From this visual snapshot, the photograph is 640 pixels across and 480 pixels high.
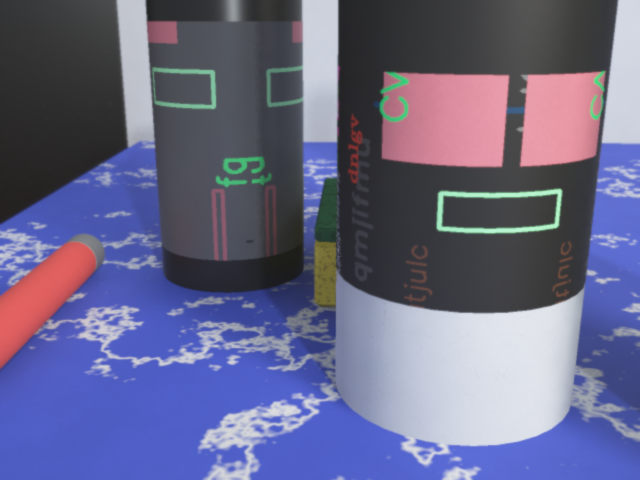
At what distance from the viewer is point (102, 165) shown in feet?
1.94

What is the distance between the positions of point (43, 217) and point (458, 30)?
0.33m

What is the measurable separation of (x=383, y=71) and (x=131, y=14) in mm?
561

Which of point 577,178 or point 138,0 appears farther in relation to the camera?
point 138,0

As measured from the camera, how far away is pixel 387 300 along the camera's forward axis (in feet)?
0.65

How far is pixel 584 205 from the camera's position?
19.3 centimetres

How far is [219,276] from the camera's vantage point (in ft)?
1.02

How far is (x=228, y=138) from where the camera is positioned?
29.4 centimetres

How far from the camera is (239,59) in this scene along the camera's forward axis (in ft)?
0.94

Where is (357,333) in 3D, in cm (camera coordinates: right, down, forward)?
(1.1, 2.7, 21.0)

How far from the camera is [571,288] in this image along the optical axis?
0.649 ft

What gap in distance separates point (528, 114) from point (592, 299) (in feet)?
0.52

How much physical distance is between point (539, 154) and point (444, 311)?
0.05 metres

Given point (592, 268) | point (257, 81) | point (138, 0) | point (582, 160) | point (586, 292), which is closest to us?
point (582, 160)

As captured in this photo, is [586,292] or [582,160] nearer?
[582,160]

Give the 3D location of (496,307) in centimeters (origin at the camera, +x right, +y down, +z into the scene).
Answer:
(4.6, 1.8, 18.8)

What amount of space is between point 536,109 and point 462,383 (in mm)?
75

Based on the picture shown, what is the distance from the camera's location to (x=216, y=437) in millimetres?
204

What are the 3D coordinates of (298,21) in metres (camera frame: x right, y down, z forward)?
(-0.009, -0.093, 0.303)

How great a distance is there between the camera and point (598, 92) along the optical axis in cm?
18.4

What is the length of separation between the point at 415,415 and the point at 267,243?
0.13 metres

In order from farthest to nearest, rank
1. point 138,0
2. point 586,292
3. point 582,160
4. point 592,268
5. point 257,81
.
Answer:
point 138,0, point 592,268, point 586,292, point 257,81, point 582,160

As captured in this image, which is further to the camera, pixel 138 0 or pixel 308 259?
pixel 138 0
